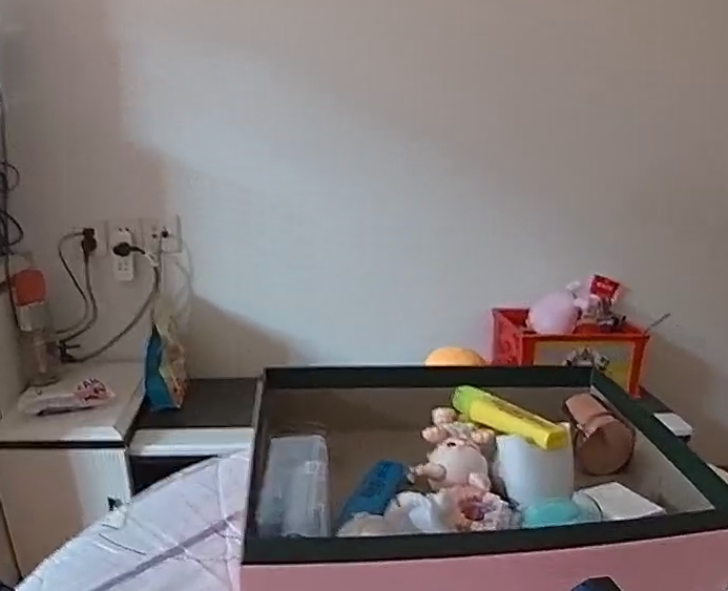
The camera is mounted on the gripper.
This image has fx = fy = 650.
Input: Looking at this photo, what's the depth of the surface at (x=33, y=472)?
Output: 3.6 feet
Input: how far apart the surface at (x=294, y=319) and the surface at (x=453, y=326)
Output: 1.2 feet
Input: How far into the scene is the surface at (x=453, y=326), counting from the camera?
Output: 5.1 feet
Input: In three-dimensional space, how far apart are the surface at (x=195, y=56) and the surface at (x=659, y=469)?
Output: 4.2 feet
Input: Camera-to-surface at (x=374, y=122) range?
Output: 4.7 feet
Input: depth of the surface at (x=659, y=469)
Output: 1.3 feet
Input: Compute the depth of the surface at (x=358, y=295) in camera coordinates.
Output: 4.9 feet
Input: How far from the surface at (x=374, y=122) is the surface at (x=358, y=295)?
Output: 1.3 feet
